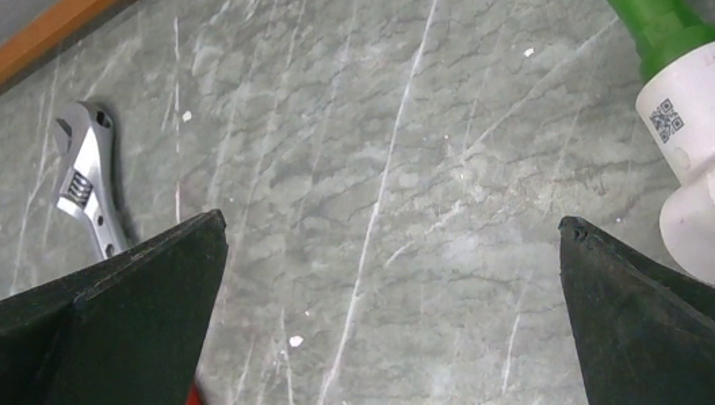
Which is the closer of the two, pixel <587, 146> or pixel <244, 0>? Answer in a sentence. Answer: That's pixel <587, 146>.
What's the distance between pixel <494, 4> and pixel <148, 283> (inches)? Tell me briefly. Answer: ~7.1 inches
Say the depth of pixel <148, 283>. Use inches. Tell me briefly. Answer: Roughly 4.5 inches from the viewpoint.
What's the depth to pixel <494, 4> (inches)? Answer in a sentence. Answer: The depth is 9.1 inches.
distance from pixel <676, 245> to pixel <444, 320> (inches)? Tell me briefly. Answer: Looks like 4.0 inches.
